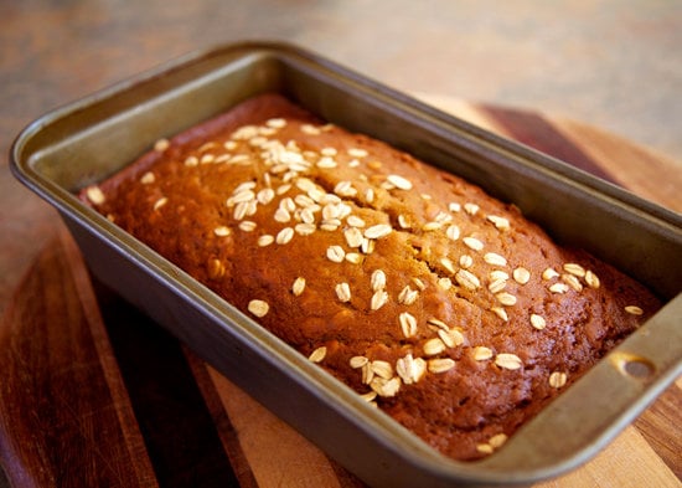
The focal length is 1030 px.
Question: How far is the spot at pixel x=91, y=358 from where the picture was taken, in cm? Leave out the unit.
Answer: 37.8

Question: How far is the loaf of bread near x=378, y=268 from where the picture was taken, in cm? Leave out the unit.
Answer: 34.7

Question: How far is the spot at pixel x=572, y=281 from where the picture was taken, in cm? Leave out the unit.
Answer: 35.4

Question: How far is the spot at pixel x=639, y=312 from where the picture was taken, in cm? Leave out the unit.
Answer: 34.9

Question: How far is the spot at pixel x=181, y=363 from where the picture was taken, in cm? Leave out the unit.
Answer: 37.5

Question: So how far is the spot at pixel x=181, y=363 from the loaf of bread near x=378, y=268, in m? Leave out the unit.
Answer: 0.084

